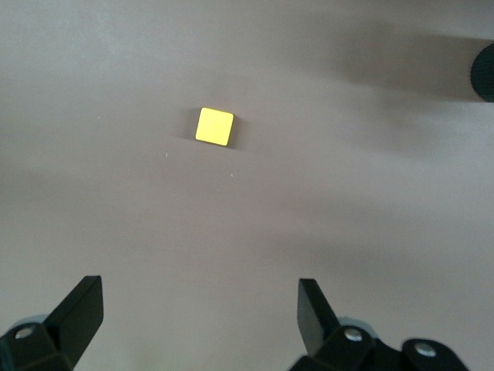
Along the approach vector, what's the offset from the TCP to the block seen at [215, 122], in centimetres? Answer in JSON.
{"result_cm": 35.7}

